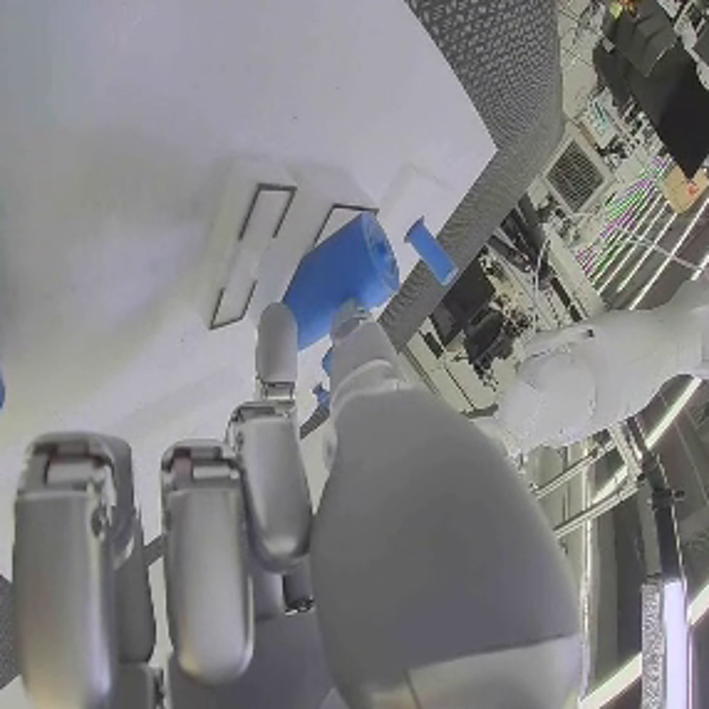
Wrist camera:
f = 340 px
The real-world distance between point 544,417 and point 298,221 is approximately 32.5 centimetres.
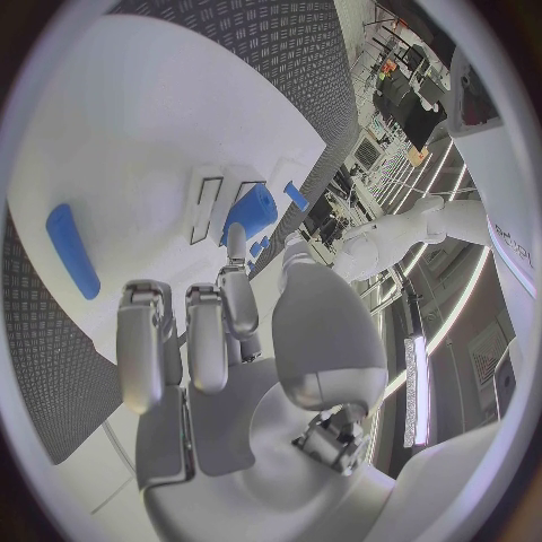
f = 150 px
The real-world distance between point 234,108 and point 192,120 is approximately 3.1 centimetres.
